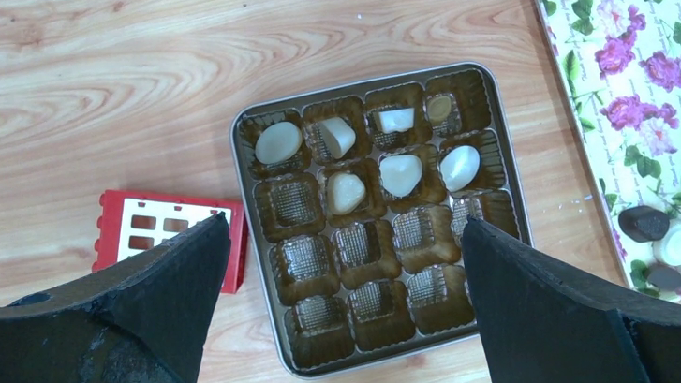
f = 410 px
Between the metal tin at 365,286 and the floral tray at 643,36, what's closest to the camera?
metal tin
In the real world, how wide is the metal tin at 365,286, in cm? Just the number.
18.3
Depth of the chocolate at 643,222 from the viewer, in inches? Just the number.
12.8
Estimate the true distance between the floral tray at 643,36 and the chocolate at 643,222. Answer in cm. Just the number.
15.7
